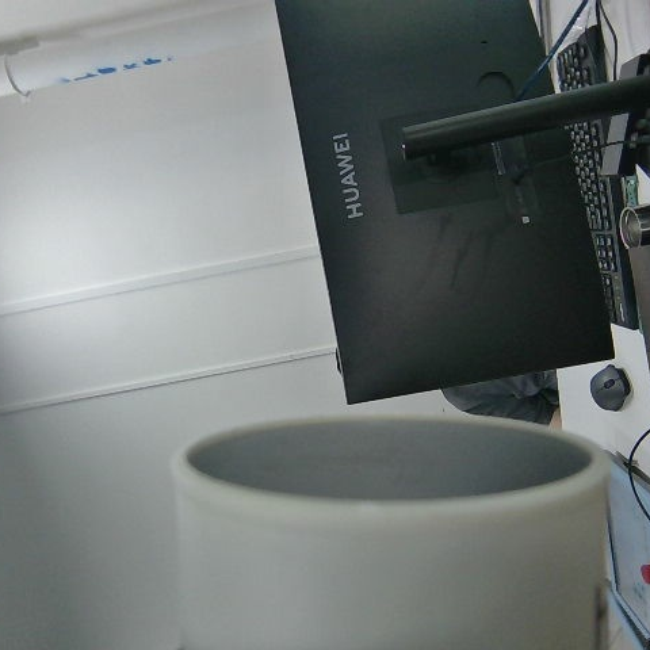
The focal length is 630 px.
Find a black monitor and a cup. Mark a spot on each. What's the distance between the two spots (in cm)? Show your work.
Black monitor: at (459, 264), depth ≈ 72.9 cm
Cup: at (336, 534), depth ≈ 8.7 cm
Offset across the image ≈ 17.8 cm
Depth offset = 72.9 - 8.7 = 64.2 cm
Total distance = √(offset across the image² + depth offset²) = √(17.8² + 64.2²) = 66.6 cm
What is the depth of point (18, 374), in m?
2.628
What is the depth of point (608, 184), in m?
0.914
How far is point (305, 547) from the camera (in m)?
0.088
